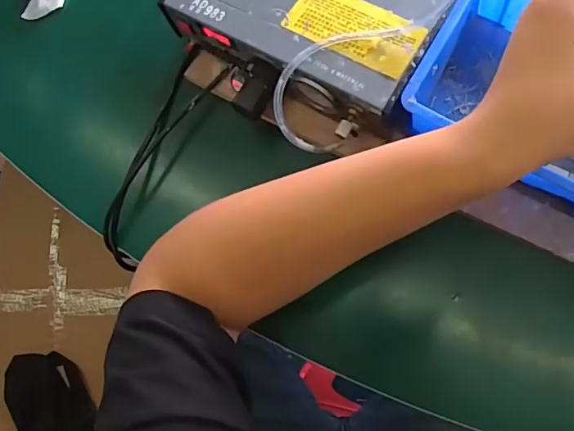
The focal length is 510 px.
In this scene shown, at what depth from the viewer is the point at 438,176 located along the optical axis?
26.7 cm

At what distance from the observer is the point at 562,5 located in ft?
0.726

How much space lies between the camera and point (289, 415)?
21.50 inches

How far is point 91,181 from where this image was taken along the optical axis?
20.93 inches

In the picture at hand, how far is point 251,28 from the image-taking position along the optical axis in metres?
0.377

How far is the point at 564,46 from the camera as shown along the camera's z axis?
22.1 cm

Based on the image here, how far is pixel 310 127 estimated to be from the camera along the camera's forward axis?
0.414 m
